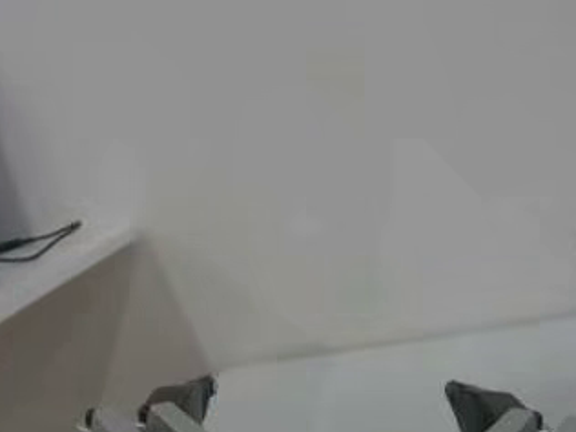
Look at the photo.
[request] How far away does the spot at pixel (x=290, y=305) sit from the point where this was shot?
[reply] Roughly 74.0 cm
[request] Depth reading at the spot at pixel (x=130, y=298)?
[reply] Roughly 77.7 cm
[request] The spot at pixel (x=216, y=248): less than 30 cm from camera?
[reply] No
